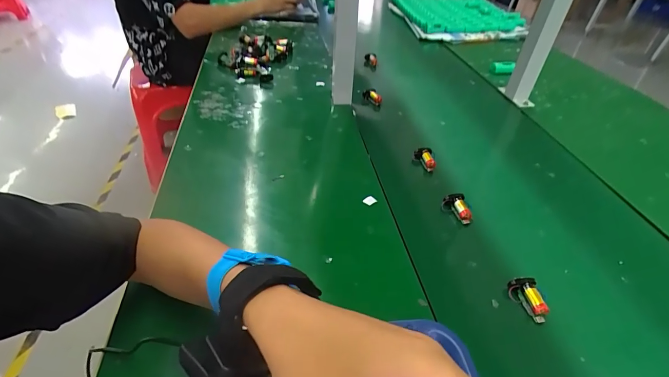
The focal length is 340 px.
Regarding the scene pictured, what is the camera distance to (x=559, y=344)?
37.5 centimetres

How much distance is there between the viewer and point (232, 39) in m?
1.006

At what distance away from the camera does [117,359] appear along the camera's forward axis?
0.321 m

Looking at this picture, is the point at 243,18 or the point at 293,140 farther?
the point at 243,18

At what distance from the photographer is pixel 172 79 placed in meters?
1.285

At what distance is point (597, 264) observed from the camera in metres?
0.471

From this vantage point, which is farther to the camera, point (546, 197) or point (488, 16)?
point (488, 16)

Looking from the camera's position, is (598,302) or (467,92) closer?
(598,302)

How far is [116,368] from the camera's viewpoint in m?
0.318

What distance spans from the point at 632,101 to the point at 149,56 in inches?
56.80

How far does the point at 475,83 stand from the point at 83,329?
100.0cm

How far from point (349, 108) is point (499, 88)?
0.419m

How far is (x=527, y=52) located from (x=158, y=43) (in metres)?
1.139

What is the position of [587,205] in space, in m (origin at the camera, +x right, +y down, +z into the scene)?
(0.403, 0.027, 0.542)

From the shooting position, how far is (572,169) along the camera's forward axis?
2.004 ft

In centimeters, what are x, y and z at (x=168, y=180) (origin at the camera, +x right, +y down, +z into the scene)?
(-27.3, -1.3, 55.7)

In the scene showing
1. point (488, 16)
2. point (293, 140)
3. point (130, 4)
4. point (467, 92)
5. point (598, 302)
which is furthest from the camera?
point (488, 16)

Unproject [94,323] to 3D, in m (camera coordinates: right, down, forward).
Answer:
(-0.286, 0.160, 0.405)

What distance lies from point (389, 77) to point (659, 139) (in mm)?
624

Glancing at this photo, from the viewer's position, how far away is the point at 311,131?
2.196 feet

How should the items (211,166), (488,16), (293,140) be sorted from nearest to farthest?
(211,166) < (293,140) < (488,16)

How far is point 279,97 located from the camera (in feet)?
2.536

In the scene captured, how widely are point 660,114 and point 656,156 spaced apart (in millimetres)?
217
